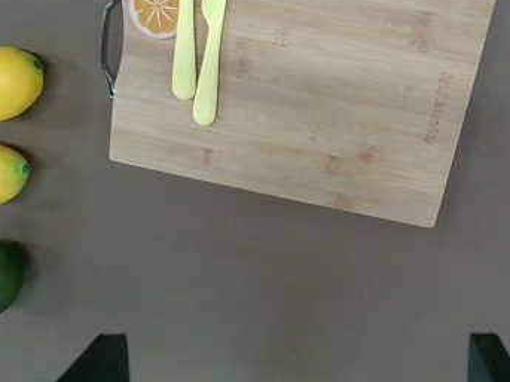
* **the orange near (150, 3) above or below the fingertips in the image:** above
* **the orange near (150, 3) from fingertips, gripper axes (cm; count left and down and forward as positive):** [+15.8, -14.3, +36.9]
